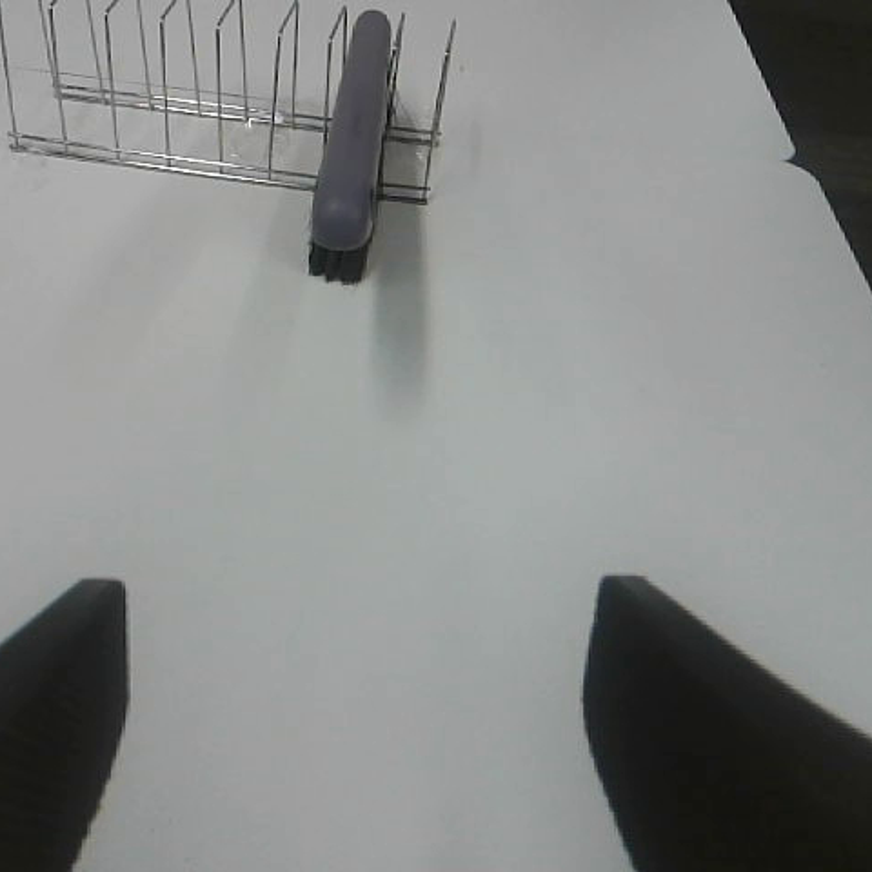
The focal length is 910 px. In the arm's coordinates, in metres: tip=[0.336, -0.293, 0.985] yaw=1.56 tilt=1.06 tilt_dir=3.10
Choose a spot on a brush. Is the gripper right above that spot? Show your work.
Brush: at (353, 138)
Where the gripper would land: below the picture
Gap right in the picture ≈ 0.015 m
Gap up in the picture ≈ 0.358 m
Picture right, in the arm's axes = (cos(yaw), sin(yaw)) = (cos(1.56), sin(1.56)) = (0.011, 1.000)
Picture up, in the arm's axes = (-sin(yaw), cos(yaw)) = (-1.000, 0.011)
Move = gap right · picture right + gap up · picture up = 0.015 · (0.011, 1.000) + 0.358 · (-1.000, 0.011) = (-0.358, 0.019) m
Goal = tip + move = (0.336, -0.293) + (-0.358, 0.019) = (-0.022, -0.274) m
Length of the move = √((-0.358)² + 0.019²) = 0.359 m
Lined up (within 0.02 m)? 0.359 ≥ 0.02, so no
